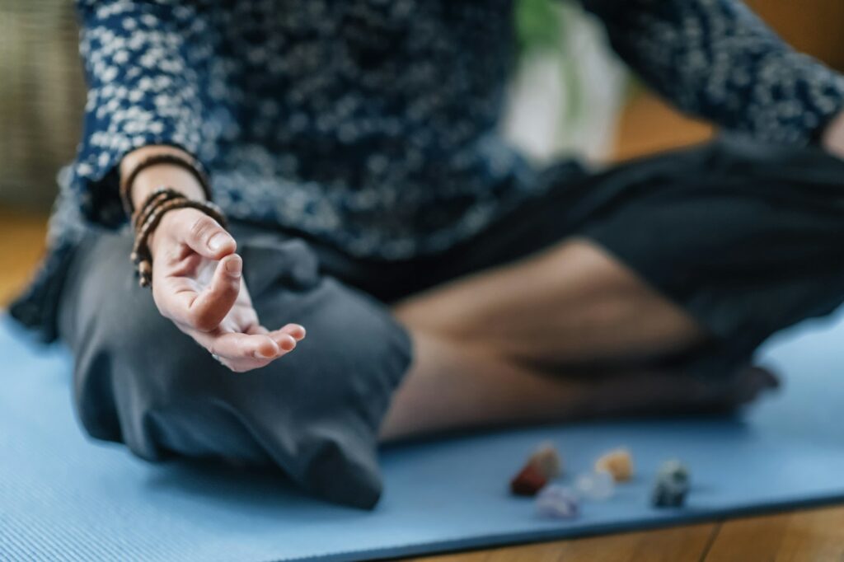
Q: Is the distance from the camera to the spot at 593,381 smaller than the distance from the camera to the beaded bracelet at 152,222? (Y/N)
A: N
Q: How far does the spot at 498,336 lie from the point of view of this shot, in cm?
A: 144.4 cm
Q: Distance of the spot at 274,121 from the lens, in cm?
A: 139.9 cm
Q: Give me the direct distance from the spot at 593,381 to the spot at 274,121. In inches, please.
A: 15.6 in
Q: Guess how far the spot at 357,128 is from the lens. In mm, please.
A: 1421 mm
